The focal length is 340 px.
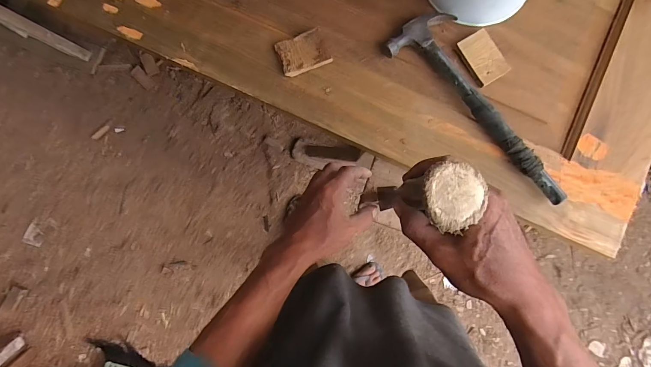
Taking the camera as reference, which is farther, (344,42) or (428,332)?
(344,42)

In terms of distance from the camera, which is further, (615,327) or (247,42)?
(615,327)

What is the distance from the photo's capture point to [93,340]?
1188 mm

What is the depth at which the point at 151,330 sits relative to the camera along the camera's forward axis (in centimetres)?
122.3

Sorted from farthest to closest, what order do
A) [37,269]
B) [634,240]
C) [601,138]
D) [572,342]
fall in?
[634,240], [37,269], [601,138], [572,342]

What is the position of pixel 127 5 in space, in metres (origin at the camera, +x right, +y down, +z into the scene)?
(-0.313, -0.282, 0.544)

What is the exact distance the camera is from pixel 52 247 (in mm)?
1268

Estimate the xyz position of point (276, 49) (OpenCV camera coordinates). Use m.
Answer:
(-0.074, -0.202, 0.518)

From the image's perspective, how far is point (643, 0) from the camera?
0.530 meters

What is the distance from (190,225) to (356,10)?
1.021 m

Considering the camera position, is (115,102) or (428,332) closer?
(428,332)

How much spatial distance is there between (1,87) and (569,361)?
1.851 meters

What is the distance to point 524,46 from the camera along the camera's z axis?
545 mm

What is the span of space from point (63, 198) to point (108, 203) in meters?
0.173

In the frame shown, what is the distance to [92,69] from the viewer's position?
1320 mm

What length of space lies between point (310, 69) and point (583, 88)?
424mm

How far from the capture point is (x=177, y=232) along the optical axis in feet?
4.205

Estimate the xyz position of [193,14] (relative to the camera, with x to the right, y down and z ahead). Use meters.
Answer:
(-0.208, -0.267, 0.542)

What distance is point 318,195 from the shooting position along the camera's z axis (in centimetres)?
41.8

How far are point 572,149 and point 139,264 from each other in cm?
134.4

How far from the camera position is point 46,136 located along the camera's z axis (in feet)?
4.347

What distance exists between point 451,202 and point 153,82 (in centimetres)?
140.2

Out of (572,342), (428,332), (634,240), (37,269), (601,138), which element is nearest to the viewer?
(572,342)
